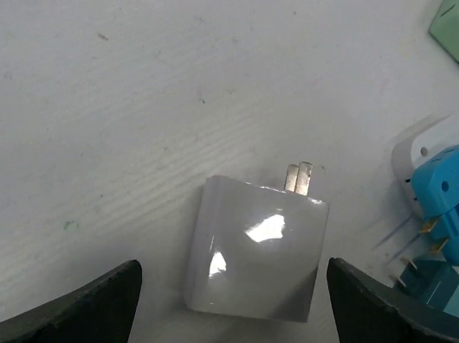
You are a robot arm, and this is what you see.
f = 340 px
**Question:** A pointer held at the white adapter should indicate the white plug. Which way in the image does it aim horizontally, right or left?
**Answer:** Left

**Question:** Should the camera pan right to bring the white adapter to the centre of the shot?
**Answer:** Yes

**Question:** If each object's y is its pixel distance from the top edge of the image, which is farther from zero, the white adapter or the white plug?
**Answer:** The white plug

